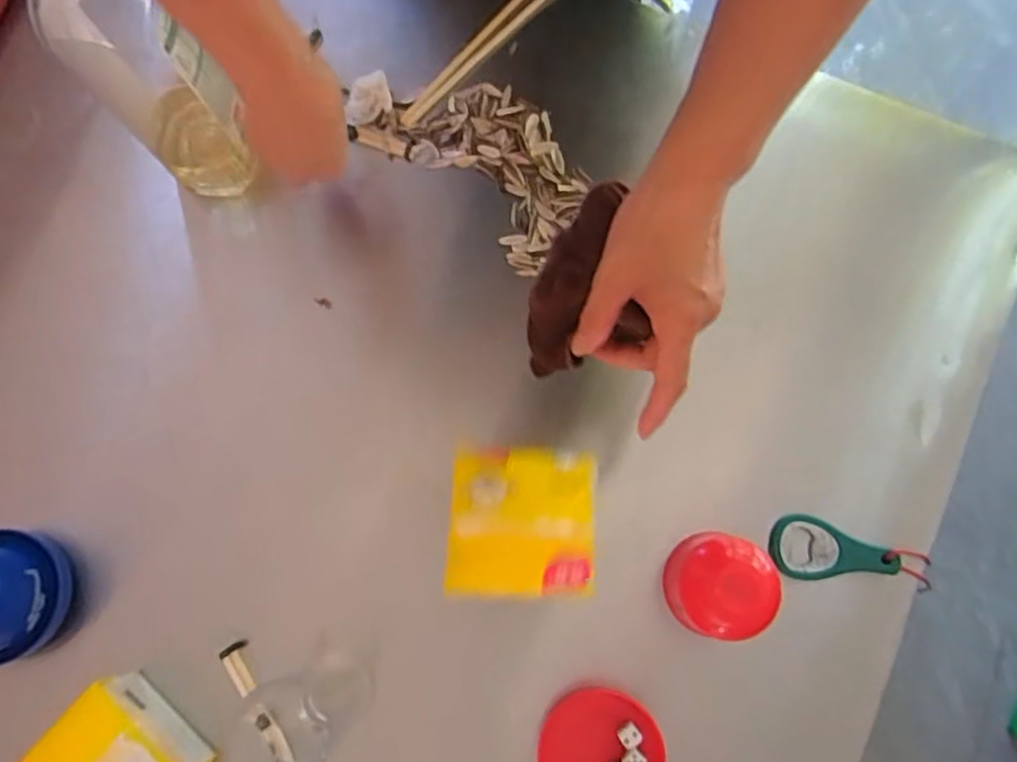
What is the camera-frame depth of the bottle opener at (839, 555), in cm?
48.3
